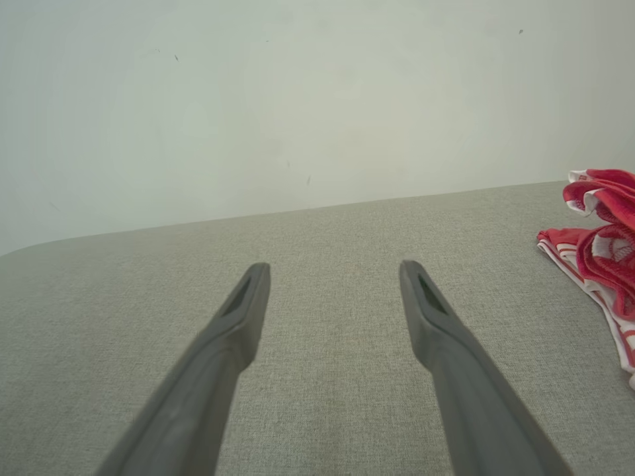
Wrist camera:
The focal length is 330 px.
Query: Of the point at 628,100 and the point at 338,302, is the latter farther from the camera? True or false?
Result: False
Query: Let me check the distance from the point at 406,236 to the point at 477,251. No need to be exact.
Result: 8 cm
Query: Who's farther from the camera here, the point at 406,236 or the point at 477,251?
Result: The point at 406,236
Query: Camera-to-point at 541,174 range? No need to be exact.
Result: 59 cm
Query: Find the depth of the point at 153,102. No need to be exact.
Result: 64 cm
